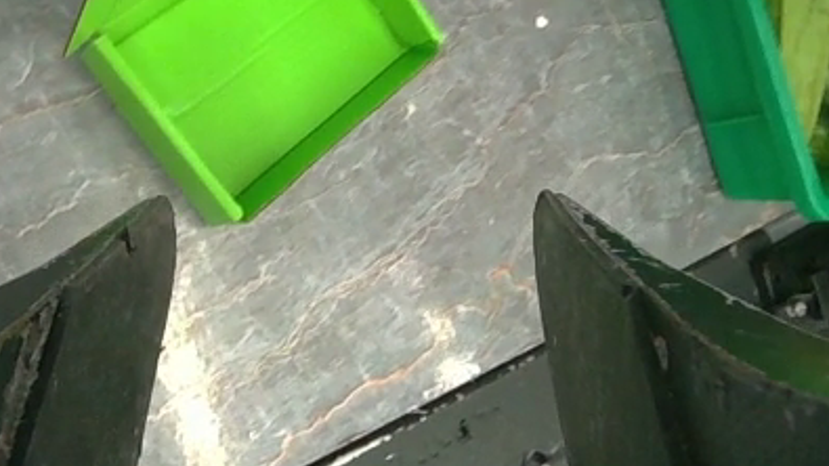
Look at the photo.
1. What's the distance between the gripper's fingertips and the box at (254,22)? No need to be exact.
I'd put it at 20 centimetres.
